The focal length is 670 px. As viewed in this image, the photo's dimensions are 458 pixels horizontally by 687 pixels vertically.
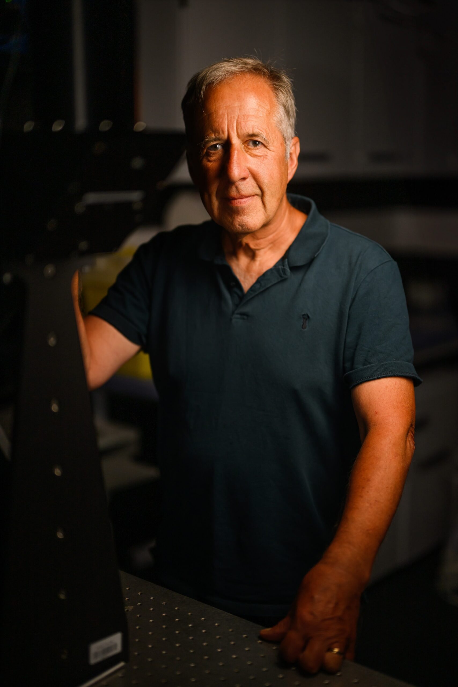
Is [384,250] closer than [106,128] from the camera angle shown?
No

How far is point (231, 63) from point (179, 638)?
738mm

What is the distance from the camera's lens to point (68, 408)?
0.67 metres

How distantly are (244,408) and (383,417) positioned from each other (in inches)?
9.3

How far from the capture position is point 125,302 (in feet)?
3.76

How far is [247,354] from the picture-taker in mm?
1039

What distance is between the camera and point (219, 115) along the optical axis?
3.03 feet

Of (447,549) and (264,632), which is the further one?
(447,549)

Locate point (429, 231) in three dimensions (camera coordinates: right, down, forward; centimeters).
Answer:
(92, -51, 309)

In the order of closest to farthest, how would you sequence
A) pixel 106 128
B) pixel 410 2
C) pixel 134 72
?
pixel 106 128 → pixel 134 72 → pixel 410 2

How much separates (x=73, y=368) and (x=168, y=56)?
132cm

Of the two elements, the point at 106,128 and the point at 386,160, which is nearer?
the point at 106,128

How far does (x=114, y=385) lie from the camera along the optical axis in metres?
1.97

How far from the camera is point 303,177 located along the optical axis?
225 cm

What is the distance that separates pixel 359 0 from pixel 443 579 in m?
2.02

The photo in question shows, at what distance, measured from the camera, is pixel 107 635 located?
677 mm

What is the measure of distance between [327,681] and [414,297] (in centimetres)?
230

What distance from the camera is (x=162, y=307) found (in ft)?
3.75

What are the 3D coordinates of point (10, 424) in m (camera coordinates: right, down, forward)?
(-0.52, 0.19, 1.60)

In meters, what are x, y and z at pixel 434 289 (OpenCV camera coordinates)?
(0.87, -0.23, 2.83)

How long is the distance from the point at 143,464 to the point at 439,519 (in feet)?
3.94

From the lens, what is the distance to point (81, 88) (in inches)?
50.6

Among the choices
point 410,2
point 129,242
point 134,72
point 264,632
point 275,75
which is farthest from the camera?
point 410,2
